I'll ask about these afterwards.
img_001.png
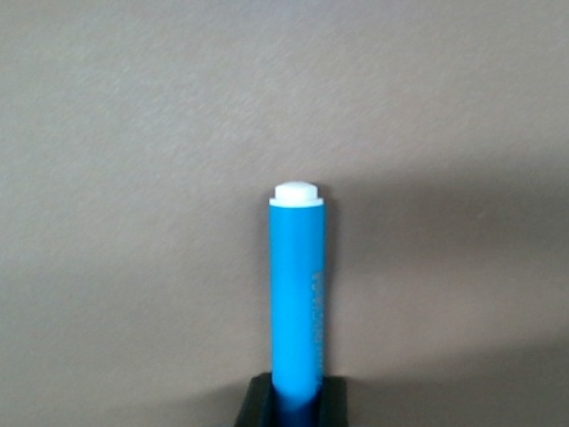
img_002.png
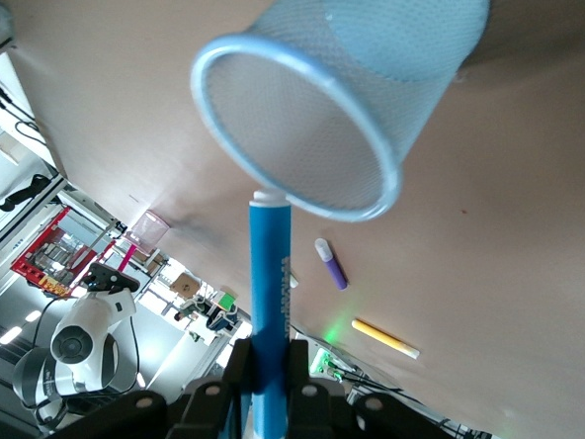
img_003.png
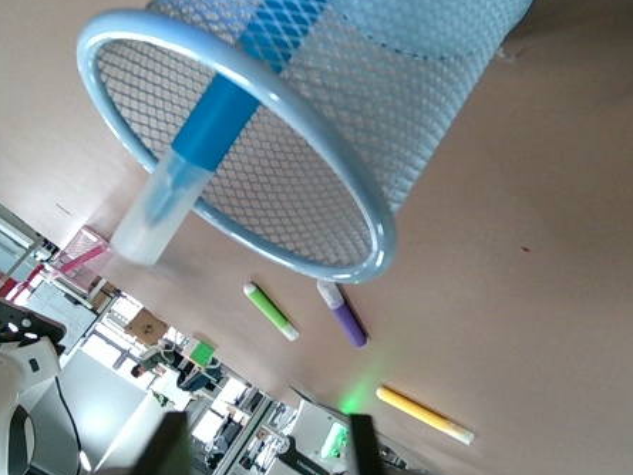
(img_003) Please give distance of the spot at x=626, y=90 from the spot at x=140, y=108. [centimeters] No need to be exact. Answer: approx. 15cm
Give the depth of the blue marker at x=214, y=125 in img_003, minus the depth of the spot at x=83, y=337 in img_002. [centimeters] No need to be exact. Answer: -52cm
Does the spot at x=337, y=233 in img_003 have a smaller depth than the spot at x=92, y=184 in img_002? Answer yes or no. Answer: yes
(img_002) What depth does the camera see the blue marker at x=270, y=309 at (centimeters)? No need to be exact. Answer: approx. 14cm
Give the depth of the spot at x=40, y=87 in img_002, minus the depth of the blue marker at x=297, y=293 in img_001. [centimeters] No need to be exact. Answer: 53cm
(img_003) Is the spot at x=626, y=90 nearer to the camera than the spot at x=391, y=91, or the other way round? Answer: the spot at x=391, y=91
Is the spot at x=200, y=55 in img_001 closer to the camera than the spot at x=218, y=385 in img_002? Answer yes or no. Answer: no
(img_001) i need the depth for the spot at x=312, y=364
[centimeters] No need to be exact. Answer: approx. 15cm
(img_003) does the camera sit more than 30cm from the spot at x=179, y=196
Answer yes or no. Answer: no
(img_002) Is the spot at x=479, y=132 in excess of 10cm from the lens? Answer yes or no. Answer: yes
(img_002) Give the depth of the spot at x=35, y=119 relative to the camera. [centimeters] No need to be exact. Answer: approx. 94cm
